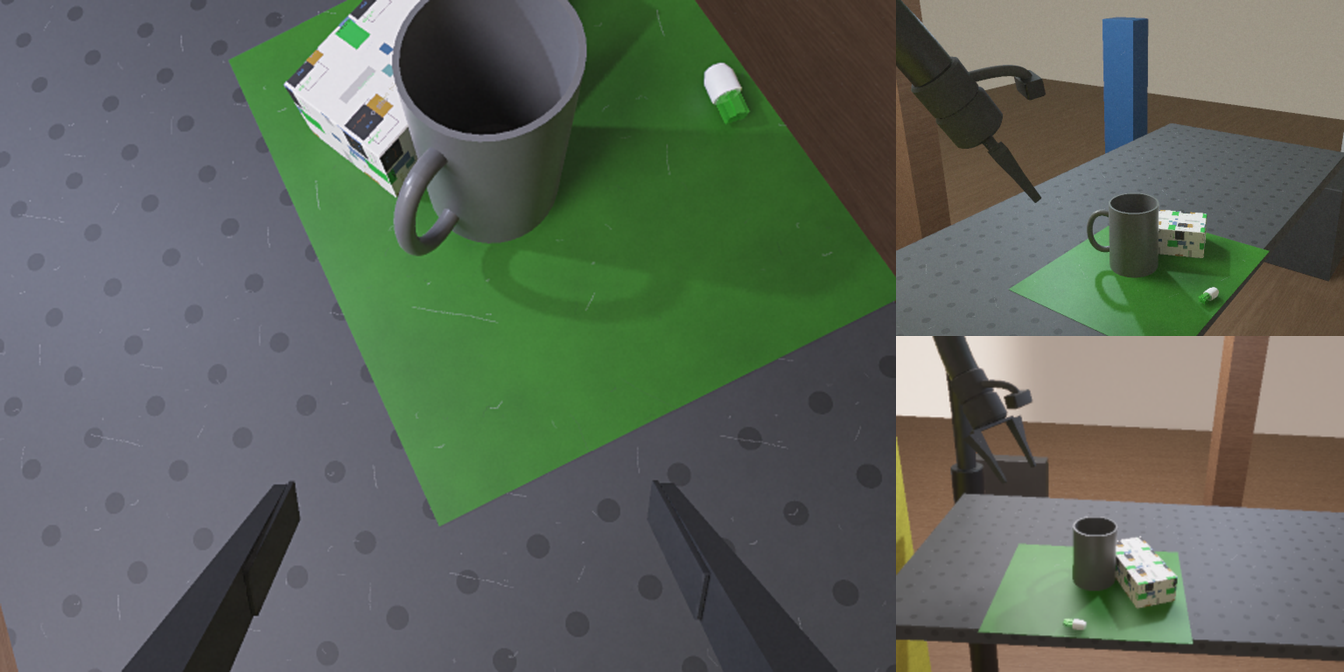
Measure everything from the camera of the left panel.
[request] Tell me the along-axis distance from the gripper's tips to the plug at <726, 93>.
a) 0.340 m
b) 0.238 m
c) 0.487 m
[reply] b) 0.238 m
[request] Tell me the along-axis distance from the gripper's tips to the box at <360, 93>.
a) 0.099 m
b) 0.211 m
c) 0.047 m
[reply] b) 0.211 m
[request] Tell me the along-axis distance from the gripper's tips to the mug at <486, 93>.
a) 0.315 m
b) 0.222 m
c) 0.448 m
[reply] b) 0.222 m
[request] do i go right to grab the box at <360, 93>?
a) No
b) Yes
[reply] a) No
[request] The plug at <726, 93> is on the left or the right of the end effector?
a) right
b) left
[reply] a) right
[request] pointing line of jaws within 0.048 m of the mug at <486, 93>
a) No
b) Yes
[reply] a) No
